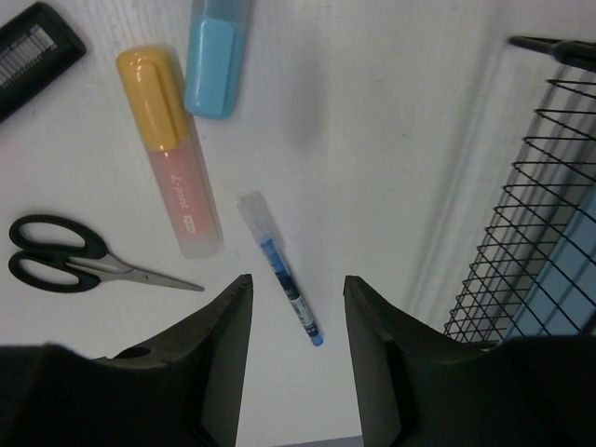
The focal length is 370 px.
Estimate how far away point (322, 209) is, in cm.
22.9
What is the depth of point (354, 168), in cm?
21.4
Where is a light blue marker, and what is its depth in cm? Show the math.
Location: (212, 55)
Opposite edges: (188, 55), (242, 60)
Span in the image = sqrt((242 - 188)^2 + (60 - 55)^2) = 54 px
Physical span ≈ 2.4 cm
Depth = focal length * physical span / span in the image = 370 * 2.4 / 54 = 16.4 cm
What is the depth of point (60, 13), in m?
0.158
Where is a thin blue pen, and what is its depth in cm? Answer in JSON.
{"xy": [279, 279], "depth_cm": 25.1}
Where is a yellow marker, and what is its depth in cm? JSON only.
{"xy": [173, 149], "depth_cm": 18.5}
